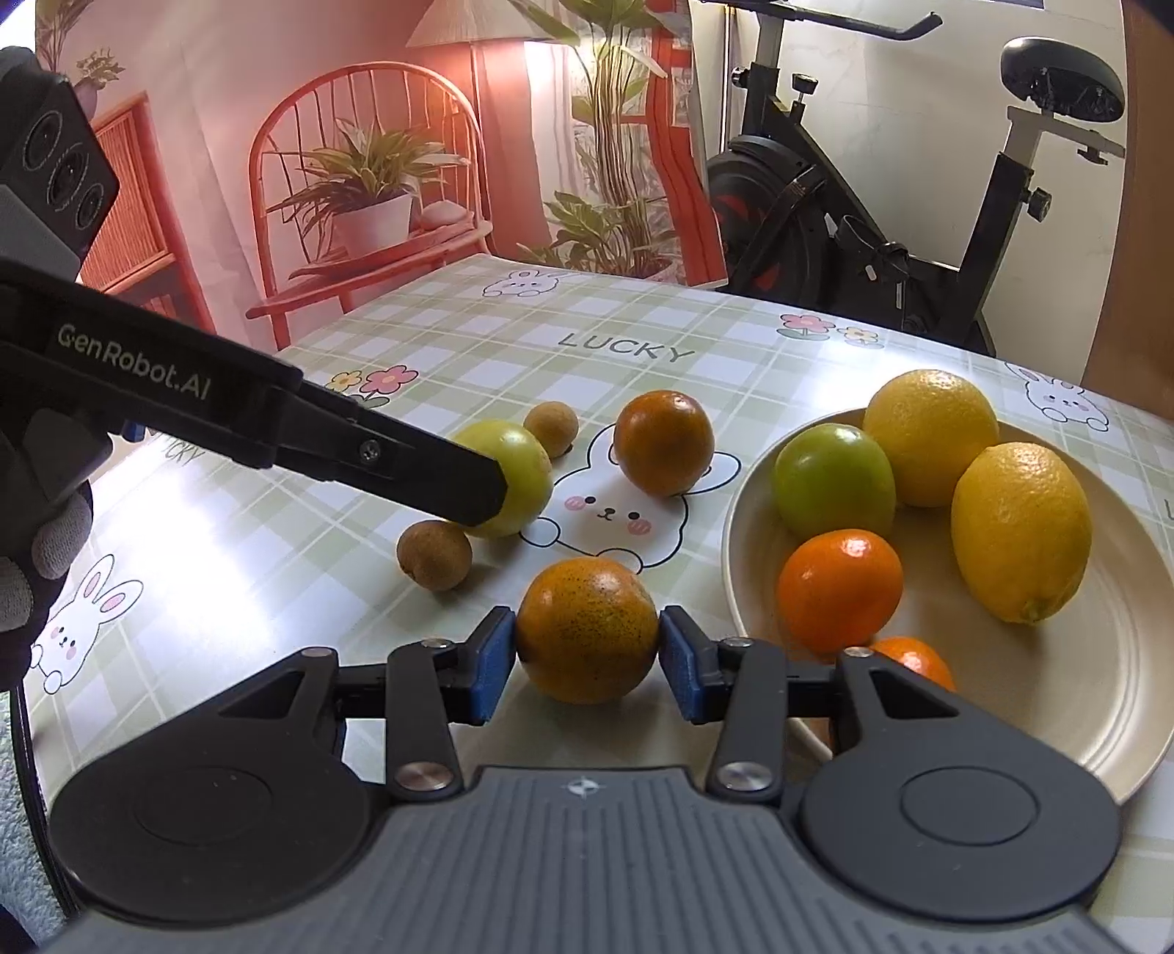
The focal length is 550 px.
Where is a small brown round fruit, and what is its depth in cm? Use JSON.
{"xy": [434, 551], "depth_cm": 19.2}
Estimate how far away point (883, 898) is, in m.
0.034
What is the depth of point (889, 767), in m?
0.052
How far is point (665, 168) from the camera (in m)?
1.025
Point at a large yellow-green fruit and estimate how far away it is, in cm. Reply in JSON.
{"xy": [1021, 521], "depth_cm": 12.8}
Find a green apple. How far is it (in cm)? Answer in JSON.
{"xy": [511, 445], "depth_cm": 20.5}
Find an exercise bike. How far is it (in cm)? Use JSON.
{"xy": [800, 240], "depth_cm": 98.4}
